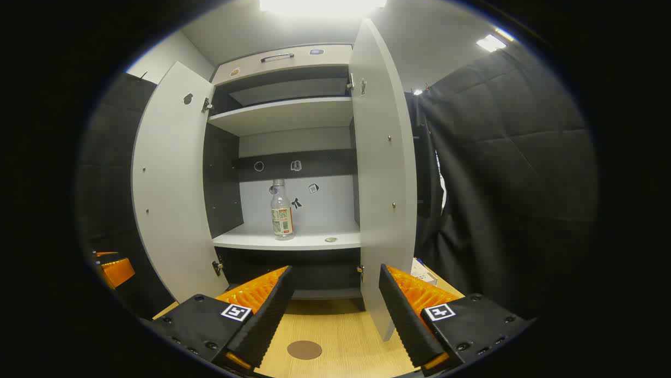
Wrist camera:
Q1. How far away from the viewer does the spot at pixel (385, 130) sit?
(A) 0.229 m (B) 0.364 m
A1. (A)

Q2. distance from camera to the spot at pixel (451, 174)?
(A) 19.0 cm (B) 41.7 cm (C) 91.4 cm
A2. (C)

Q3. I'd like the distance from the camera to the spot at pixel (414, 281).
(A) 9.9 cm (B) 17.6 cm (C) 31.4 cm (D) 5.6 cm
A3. (A)

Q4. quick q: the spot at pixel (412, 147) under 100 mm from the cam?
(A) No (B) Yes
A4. (A)

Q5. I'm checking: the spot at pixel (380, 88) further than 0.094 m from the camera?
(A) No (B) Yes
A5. (B)

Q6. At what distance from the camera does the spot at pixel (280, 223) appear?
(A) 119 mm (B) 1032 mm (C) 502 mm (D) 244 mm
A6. (C)

